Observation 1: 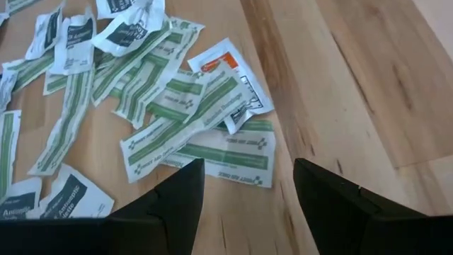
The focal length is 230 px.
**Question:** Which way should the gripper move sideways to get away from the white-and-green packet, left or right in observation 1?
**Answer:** right

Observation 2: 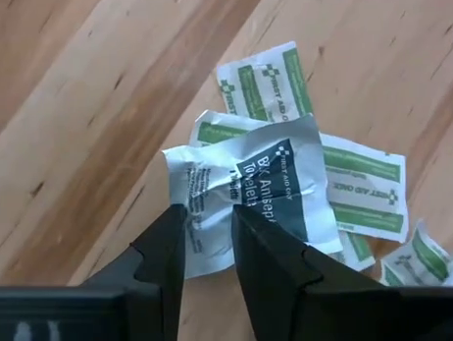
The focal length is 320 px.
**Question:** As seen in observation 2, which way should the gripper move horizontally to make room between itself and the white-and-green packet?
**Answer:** left

